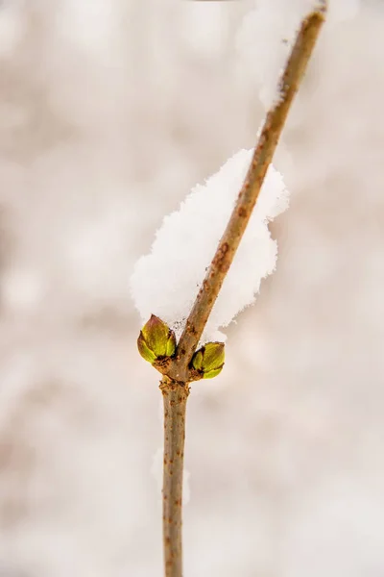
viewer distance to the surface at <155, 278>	7 inches.
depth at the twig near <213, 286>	6 inches.
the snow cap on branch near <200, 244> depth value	7 inches.
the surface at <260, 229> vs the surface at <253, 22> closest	The surface at <253, 22>.
